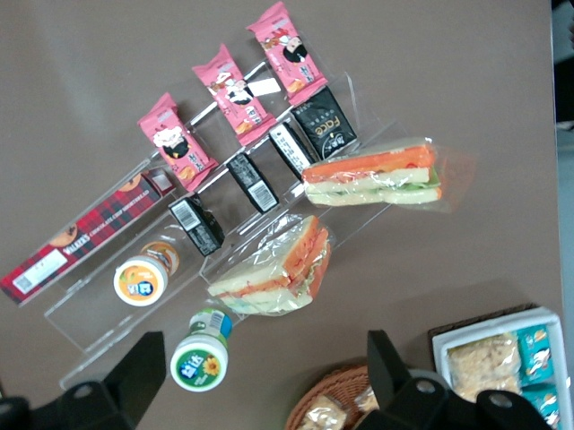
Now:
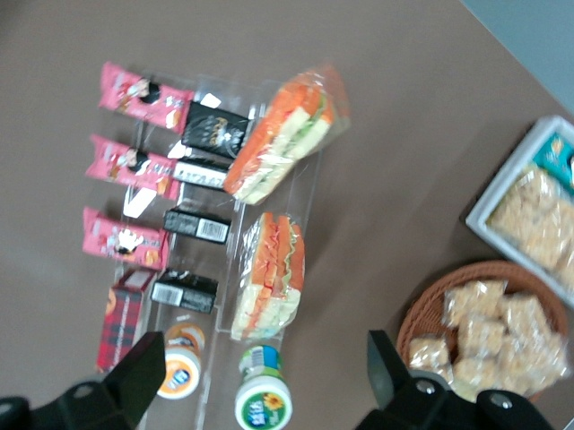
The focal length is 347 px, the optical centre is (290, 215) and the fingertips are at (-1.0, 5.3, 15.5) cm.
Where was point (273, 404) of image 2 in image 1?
[209, 368]
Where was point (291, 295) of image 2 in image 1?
[302, 297]
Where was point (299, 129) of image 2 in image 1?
[409, 182]
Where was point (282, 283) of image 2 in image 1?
[303, 283]
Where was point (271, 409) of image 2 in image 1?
[204, 371]
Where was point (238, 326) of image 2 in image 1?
[227, 286]
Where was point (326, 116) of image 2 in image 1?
[441, 191]
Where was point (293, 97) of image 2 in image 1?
[427, 158]
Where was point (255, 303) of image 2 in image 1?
[266, 281]
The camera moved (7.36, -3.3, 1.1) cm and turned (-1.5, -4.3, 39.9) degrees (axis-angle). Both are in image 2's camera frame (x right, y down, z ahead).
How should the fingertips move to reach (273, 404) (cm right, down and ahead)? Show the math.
Match in image 1: (209, 368)
Lens distortion: small
Without the rotation = (209, 368) rotated by (1.5, 4.3, -39.9) degrees = (346, 365)
Parallax in x = 346 - 273 = 73 px
Pixels from centre = 346 - 290 = 56 px
Depth = (focal length * move right - pixels from centre * move ahead) / parallax = (347 * 7.36 - 56 * 1.1) / 73 = (2553.92 - 61.6) / 73 = 2492.32 / 73 = 34.1 cm
Right of the camera: about -1.8 cm
Down from the camera: about 18.8 cm
From the fingertips = (right, down, depth) - fingertips = (-1.8, 18.8, 34.1) - (-1.0, 5.3, 15.5) = (-0.8, 13.5, 18.6) cm
Between the fingers? no
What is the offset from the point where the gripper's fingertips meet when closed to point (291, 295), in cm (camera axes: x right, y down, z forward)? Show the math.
Match in image 1: (302, 297)
Lens distortion: small
Without the rotation = (302, 297) rotated by (1.5, 4.3, -39.9) degrees = (373, 253)
Parallax in x = 373 - 291 = 82 px
Pixels from centre = 373 - 290 = 83 px
Depth = (focal length * move right - pixels from centre * move ahead) / parallax = (347 * 7.36 - 83 * 1.1) / 82 = (2553.92 - 91.3) / 82 = 2462.62 / 82 = 30.0 cm
Right of the camera = (x - centre x) * depth / focal length = (291 - 290) * 30.0 / 347 = 0.1 cm
Down from the camera = (y - centre y) * depth / focal length = (295 - 215) * 30.0 / 347 = 6.9 cm
From the fingertips = (right, down, depth) - fingertips = (0.1, 6.9, 30.0) - (-1.0, 5.3, 15.5) = (1.1, 1.6, 14.5) cm
Between the fingers? no
